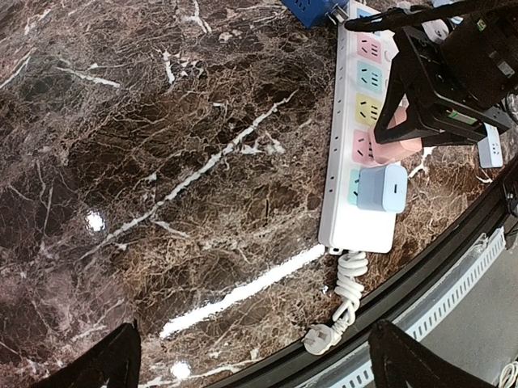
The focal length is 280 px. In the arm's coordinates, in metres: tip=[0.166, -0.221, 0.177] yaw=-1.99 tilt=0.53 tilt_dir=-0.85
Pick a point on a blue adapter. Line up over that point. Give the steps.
Blue adapter: at (382, 187)
Going straight down, the gripper lands at: (215, 262)
Gap right in the picture ≈ 0.135 m
Gap up in the picture ≈ 0.066 m
Picture right, in the arm's axes = (cos(yaw), sin(yaw)) = (cos(-1.99), sin(-1.99)) = (-0.407, -0.913)
Picture up, in the arm's axes = (-sin(yaw), cos(yaw)) = (0.913, -0.407)
Move = gap right × picture right + gap up × picture up = 0.135 × (-0.407, -0.913) + 0.066 × (0.913, -0.407) = (0.005, -0.150) m
Goal = tip + move = (0.166, -0.221) + (0.005, -0.150) = (0.171, -0.371) m
Distance to move = √(0.005² + (-0.150)²) = 0.150 m
Lined up before the move (within 0.02 m)? 0.150 ≥ 0.02, so no
